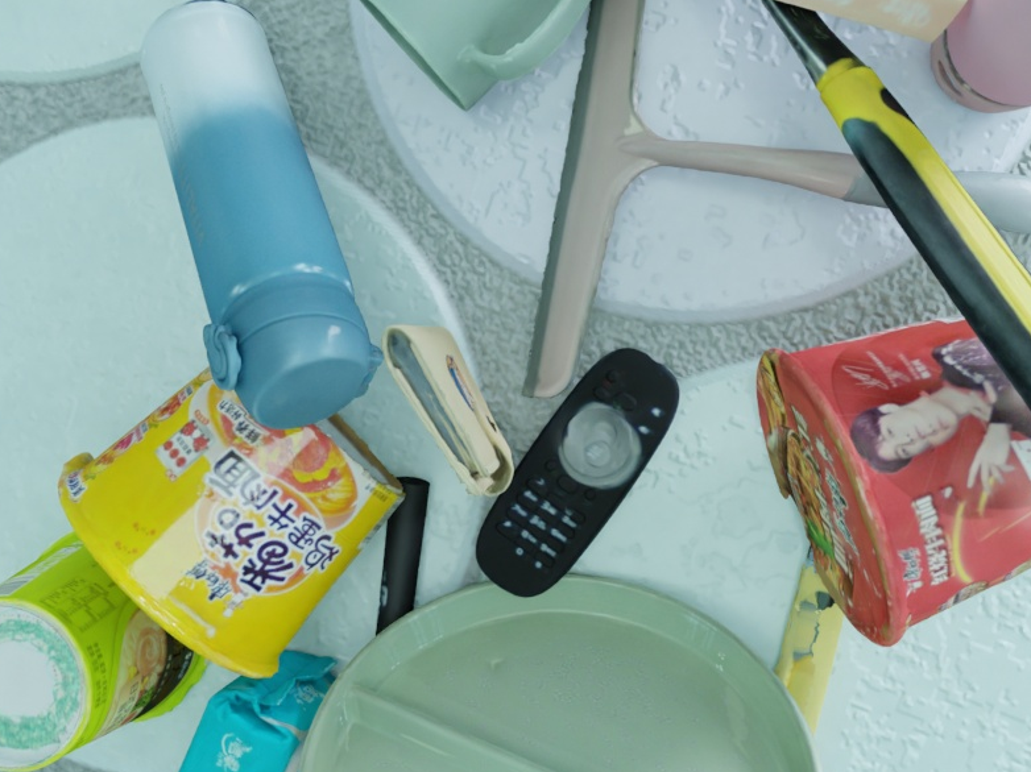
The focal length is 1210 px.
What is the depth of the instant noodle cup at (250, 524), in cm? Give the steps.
Opposite edges: (71, 458), (301, 627)
True size: about 13.6 cm
Size in the image = sqrt((301 - 71)^2 + (627 - 458)^2) = 285 px
Depth = focal length * true size / size in the image = 1210 * 13.6 / 285 = 57.7 cm
